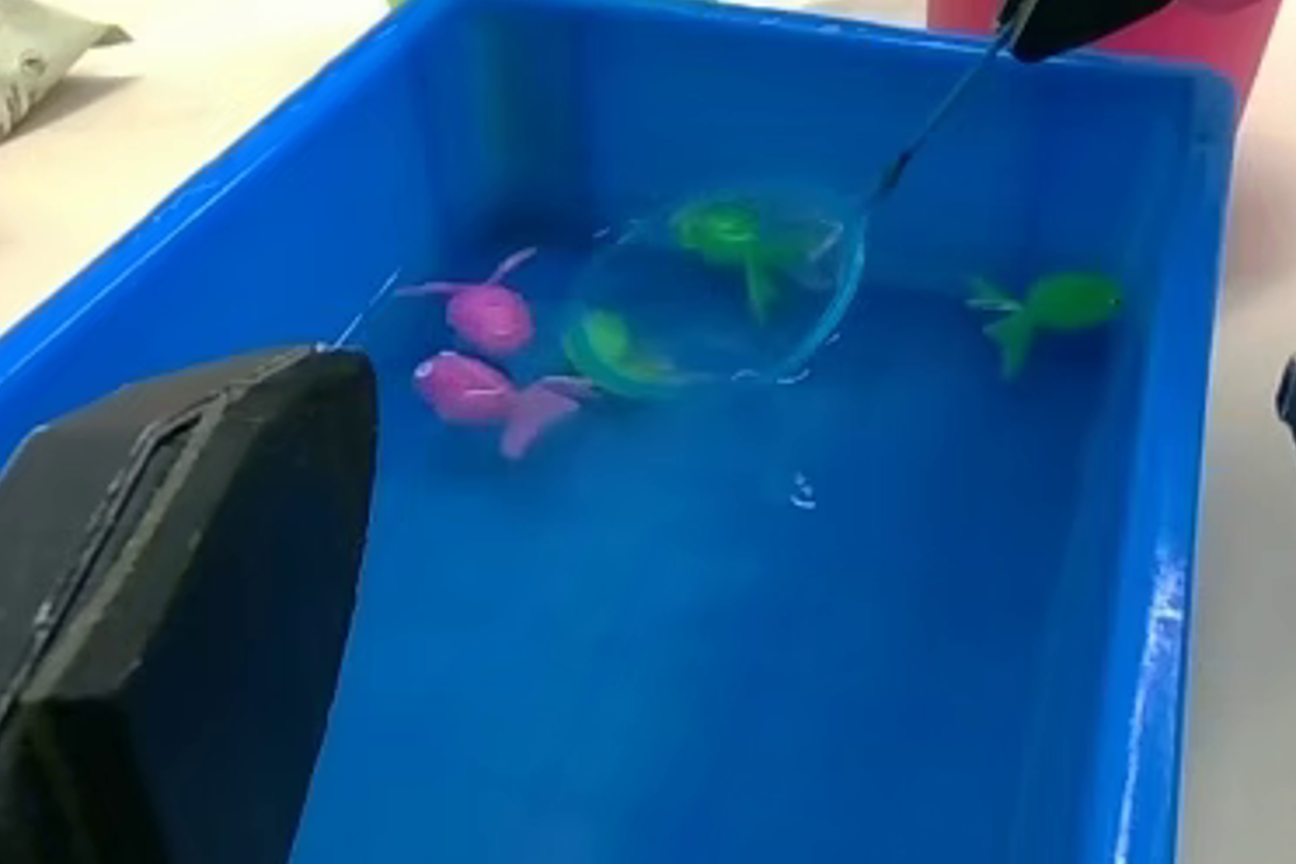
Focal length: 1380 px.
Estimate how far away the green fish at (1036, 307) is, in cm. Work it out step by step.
True size ≈ 3.0 cm
Endpoints: (988, 332), (1100, 276)
Apparent size = √((1100 − 988)² + (332 − 276)²) = 125 px
Depth = focal length × true size / apparent size = 1380 × 3.0 / 125 = 33.1 cm
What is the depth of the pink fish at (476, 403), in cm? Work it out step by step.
True size ≈ 3.2 cm
Endpoints: (417, 391), (556, 421)
Apparent size = √((556 − 417)² + (421 − 391)²) = 142 px
Depth = focal length × true size / apparent size = 1380 × 3.2 / 142 = 31.1 cm
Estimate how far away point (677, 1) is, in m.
0.330
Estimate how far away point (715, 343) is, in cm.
33.2
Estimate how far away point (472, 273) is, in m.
0.350
